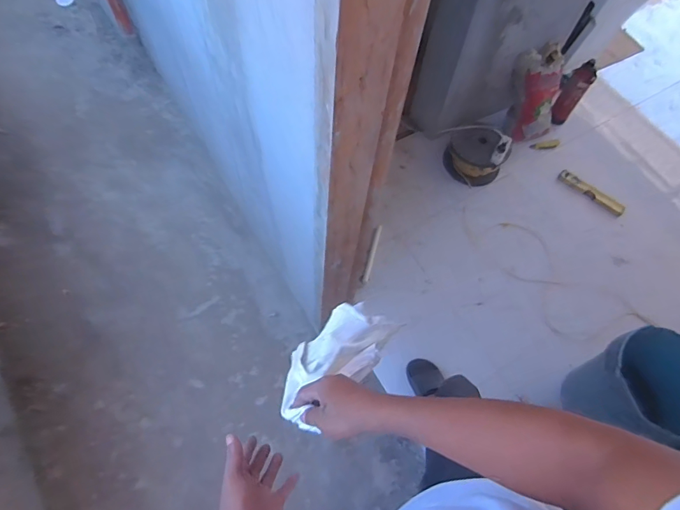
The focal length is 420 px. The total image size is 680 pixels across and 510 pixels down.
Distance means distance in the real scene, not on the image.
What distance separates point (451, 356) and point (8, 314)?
5.375ft

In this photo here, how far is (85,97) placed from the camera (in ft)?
7.133

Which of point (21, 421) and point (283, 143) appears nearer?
point (283, 143)

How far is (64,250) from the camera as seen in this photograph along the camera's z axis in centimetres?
175.0

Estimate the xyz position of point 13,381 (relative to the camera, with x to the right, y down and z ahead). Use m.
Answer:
(-1.097, 0.428, 1.510)

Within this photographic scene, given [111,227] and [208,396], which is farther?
[111,227]

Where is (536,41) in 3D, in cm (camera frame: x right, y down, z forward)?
(87.1, -94.3, 179.2)

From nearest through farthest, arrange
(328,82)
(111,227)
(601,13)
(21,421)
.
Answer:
(328,82) < (21,421) < (111,227) < (601,13)

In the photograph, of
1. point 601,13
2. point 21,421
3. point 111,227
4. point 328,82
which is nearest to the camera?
point 328,82

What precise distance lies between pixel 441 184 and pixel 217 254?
975mm

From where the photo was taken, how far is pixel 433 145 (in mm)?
1996

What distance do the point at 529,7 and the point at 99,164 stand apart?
194.3cm

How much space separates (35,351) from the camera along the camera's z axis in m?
1.552

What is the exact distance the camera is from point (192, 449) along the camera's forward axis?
4.496 ft

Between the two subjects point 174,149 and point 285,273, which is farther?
point 174,149

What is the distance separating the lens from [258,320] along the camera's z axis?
1614 millimetres

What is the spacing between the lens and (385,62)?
49.1 centimetres

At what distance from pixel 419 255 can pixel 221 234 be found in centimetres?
81.4

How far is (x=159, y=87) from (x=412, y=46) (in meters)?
1.978

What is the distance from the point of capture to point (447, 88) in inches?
70.34

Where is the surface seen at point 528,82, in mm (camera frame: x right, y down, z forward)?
(842, -769, 1816)

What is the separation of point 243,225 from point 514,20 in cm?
136.2

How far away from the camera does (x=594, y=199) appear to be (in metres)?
1.863
